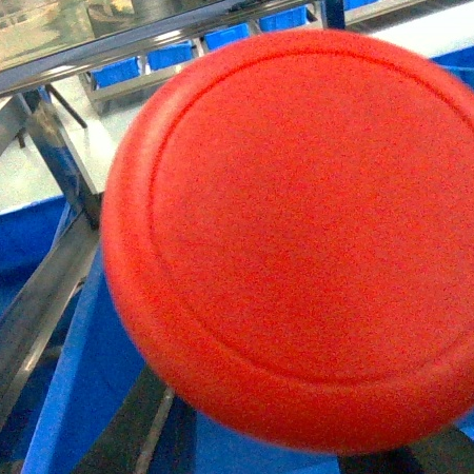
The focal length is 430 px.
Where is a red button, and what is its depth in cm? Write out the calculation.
Pixel: (324, 233)
Opposite edges: (251, 435), (398, 47)
Span in the image = √((398 − 251)² + (435 − 47)²) = 415 px
Physical span ≈ 6.6 cm
Depth = focal length × physical span ÷ span in the image = 430 × 6.6 ÷ 415 = 6.8 cm
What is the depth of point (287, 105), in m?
0.070
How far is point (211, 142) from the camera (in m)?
0.070
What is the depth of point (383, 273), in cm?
6.5
